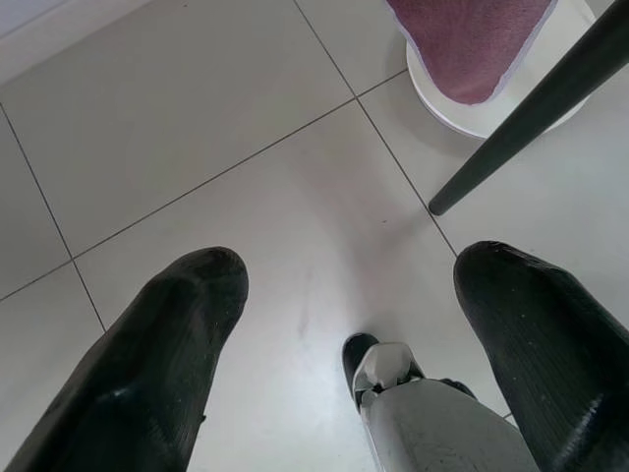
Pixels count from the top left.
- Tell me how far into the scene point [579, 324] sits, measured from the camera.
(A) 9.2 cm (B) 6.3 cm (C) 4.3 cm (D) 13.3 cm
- (B)
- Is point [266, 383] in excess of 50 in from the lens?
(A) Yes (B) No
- (B)
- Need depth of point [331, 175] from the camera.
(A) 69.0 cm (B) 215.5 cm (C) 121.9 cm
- (A)
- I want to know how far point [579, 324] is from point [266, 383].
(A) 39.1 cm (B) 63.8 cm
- (B)
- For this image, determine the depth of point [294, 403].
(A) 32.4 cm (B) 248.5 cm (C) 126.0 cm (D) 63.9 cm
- (D)
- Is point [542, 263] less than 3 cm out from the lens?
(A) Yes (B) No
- (B)
